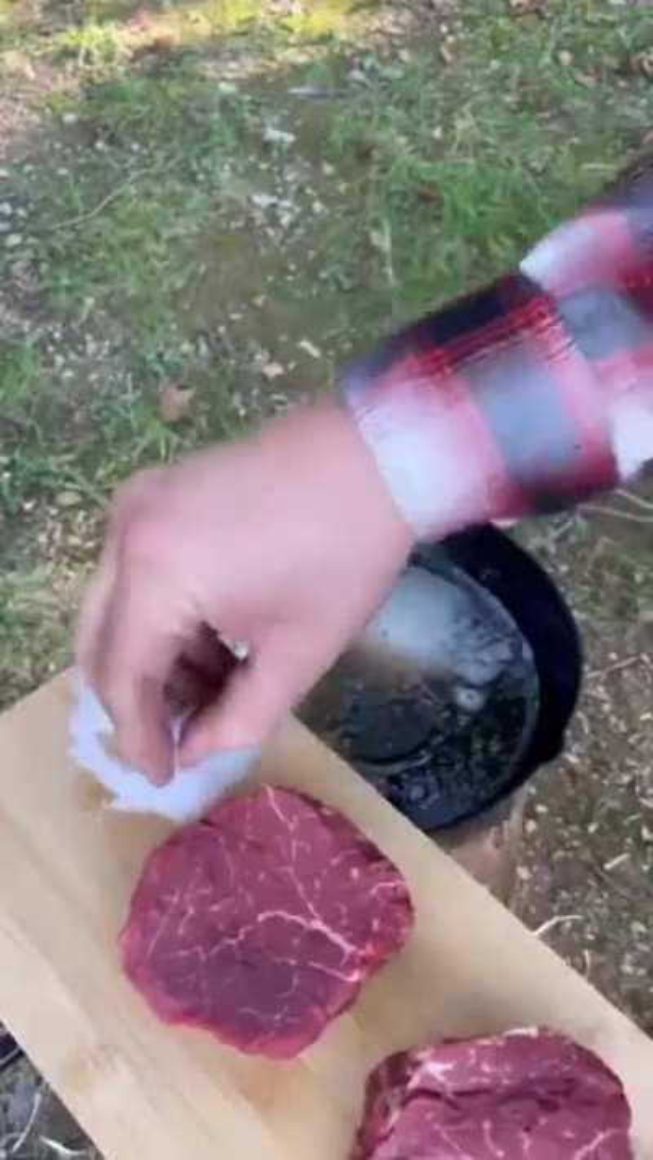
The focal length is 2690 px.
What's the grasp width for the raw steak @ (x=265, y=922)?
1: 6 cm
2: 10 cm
2: 10 cm
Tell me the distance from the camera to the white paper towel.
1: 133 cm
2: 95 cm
2: 95 cm
